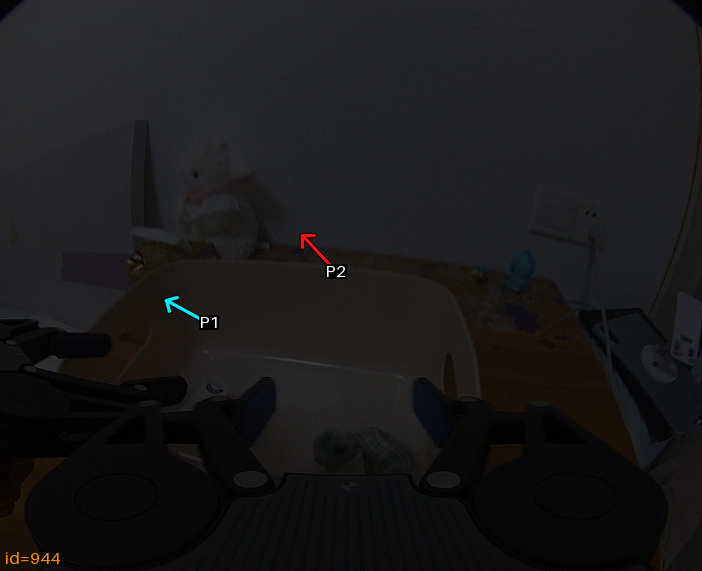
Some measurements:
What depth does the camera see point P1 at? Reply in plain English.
That's 0.31 metres.
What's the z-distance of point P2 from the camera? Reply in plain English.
0.61 metres or so.
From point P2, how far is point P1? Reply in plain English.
Estimated: 0.35 metres.
